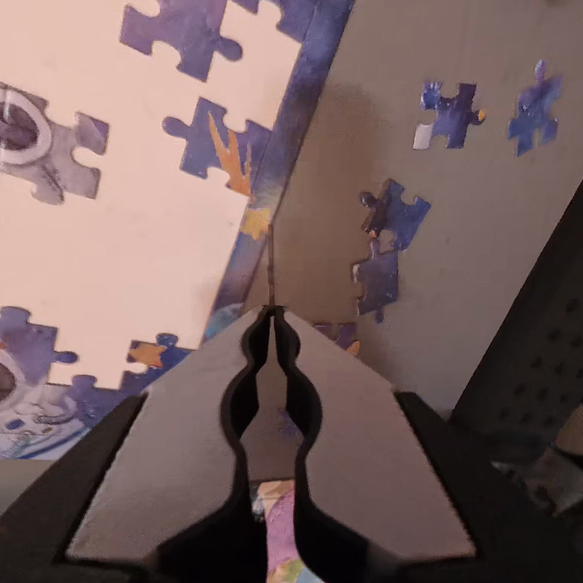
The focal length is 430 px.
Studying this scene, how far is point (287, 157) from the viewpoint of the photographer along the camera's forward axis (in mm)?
194

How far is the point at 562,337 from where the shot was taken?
0.293 metres

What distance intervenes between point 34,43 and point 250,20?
2.89 inches

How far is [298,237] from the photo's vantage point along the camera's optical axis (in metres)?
0.209

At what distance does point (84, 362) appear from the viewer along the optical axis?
186 mm

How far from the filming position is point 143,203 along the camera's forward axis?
176mm

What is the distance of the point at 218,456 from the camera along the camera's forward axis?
7.6cm

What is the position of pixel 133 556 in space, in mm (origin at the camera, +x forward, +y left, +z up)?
(58, 24, -40)

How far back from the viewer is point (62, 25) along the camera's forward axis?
0.487ft

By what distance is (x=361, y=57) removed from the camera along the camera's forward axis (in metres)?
0.193

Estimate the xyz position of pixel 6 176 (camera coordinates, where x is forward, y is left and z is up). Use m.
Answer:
(0.154, 0.100, 0.038)

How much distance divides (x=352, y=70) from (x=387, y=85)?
19mm

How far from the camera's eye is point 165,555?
58 millimetres

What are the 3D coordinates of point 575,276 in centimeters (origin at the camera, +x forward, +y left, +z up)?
(27.7, -17.6, 0.6)
